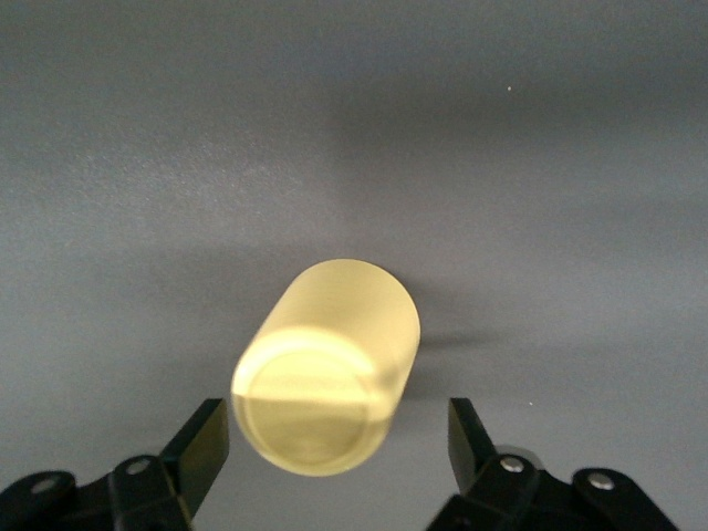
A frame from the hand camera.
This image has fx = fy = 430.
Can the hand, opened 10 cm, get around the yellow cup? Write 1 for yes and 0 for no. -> 1
